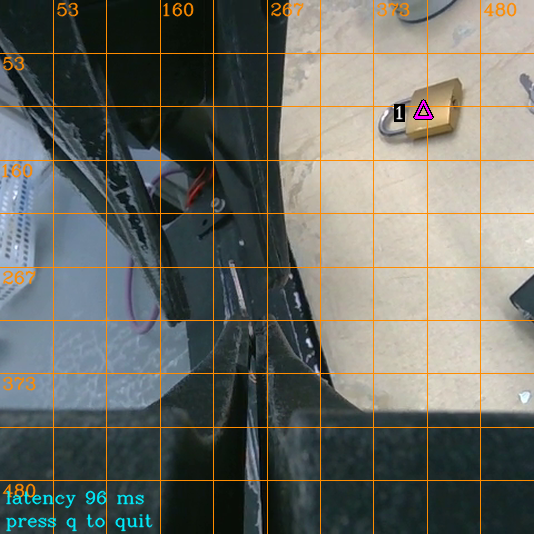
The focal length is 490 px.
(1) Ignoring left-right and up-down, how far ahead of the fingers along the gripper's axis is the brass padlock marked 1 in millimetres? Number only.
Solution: 203
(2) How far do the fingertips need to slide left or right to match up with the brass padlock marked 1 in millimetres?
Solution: right by 111
